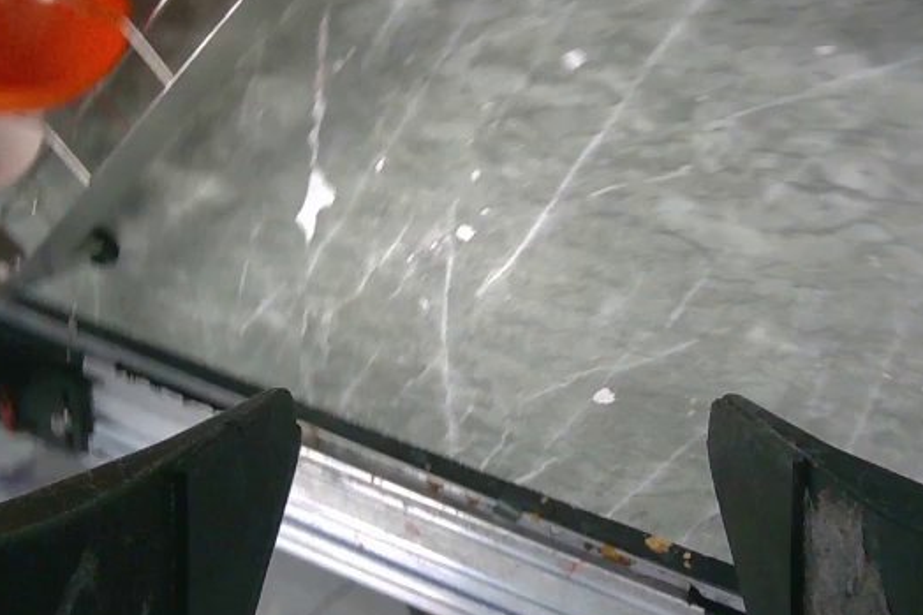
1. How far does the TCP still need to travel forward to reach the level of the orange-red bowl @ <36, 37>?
Roughly 7.3 inches
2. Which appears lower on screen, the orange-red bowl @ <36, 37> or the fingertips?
The fingertips
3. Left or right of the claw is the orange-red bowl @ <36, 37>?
Left
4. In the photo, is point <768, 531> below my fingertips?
Yes
